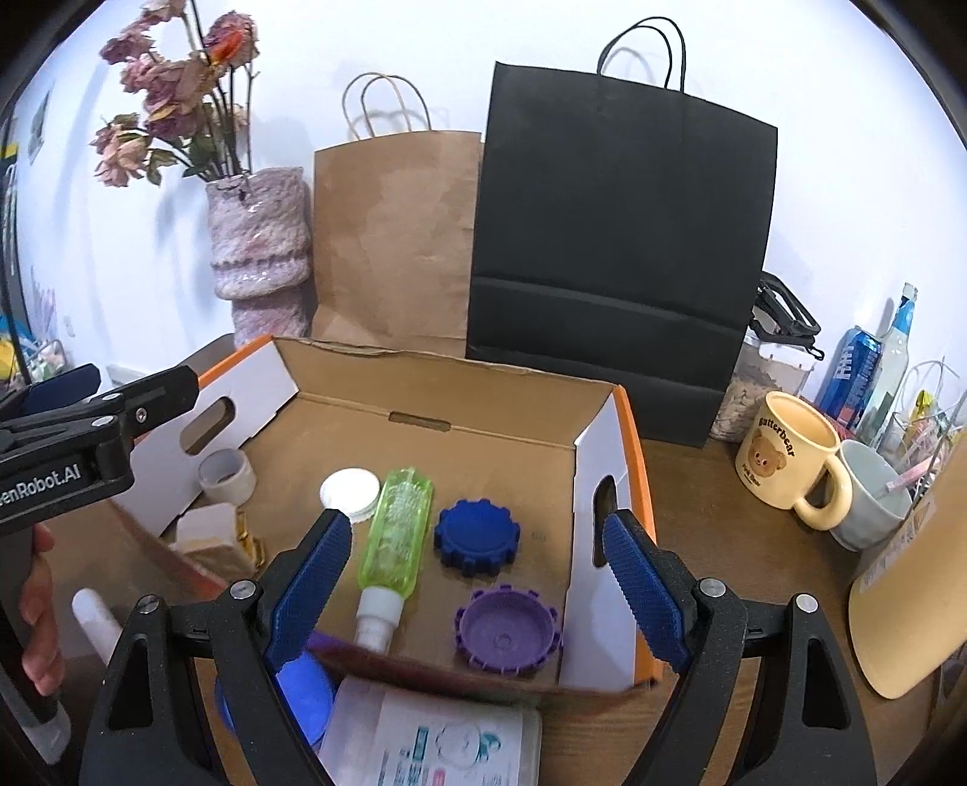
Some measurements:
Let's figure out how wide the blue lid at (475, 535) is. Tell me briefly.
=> I'd say 2.0 inches.
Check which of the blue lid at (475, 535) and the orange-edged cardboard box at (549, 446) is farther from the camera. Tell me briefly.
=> Farther: the orange-edged cardboard box
